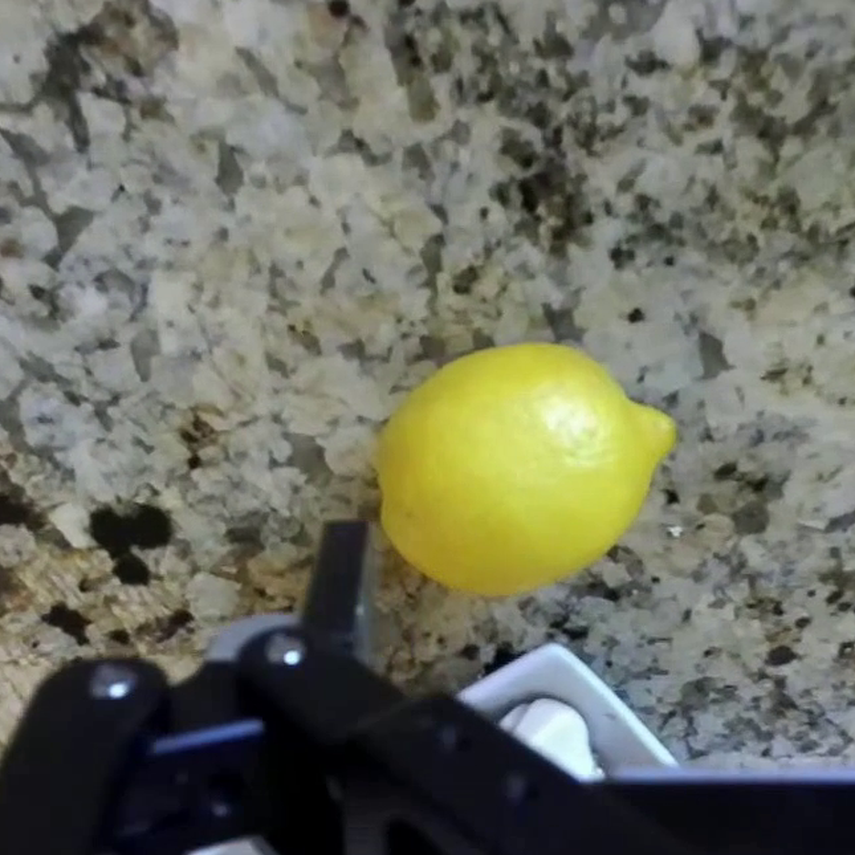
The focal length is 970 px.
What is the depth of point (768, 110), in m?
0.222
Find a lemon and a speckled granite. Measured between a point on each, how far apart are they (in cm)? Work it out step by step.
Lemon: at (521, 448), depth ~ 20.7 cm
Speckled granite: at (56, 256), depth ~ 23.2 cm
Difference across the image ~ 11.9 cm
Depth difference = 23.2 - 20.7 = 2.5 cm
Total distance = sqrt(difference across the image**2 + depth difference**2) = sqrt(11.9**2 + 2.5**2) = 12.2 cm
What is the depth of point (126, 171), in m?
0.223
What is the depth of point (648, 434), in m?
0.223
